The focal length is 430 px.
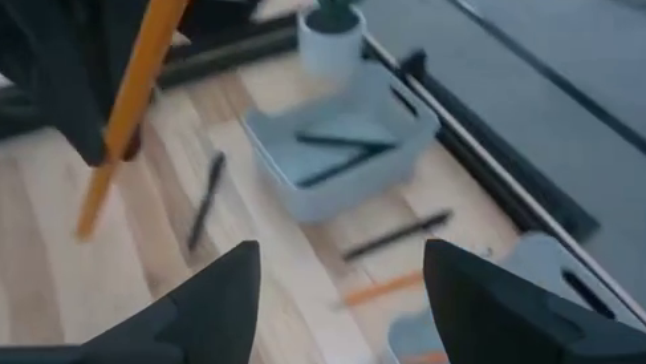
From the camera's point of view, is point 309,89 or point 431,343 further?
point 309,89

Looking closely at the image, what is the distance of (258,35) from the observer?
0.680m

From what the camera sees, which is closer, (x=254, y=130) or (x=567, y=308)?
(x=567, y=308)

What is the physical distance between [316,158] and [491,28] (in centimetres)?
204.5

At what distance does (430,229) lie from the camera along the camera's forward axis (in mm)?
501

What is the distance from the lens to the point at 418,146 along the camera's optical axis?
1.609 ft

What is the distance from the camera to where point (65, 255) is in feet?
1.492

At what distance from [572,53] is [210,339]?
249.2 centimetres

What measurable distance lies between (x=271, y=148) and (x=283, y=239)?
132 millimetres

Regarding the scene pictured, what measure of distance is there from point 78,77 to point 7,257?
1.430 ft

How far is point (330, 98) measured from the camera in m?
0.559

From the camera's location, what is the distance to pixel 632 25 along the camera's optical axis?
229.9cm

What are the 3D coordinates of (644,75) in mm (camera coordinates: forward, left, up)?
(2058, -1485, 496)

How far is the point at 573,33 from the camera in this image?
224.0cm

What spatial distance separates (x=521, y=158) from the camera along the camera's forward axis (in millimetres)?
934

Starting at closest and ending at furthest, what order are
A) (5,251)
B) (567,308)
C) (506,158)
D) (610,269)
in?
1. (567,308)
2. (5,251)
3. (506,158)
4. (610,269)

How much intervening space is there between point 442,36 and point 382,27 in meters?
0.300

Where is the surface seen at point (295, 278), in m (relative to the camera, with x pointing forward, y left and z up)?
(0.456, 0.030, -0.102)

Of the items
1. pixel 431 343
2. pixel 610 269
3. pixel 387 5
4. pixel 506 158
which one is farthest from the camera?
pixel 387 5

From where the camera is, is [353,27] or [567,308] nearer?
[567,308]

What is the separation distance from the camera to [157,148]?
551 mm

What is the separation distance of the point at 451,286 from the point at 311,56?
573mm

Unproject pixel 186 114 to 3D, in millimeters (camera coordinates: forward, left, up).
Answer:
(590, 190, 93)
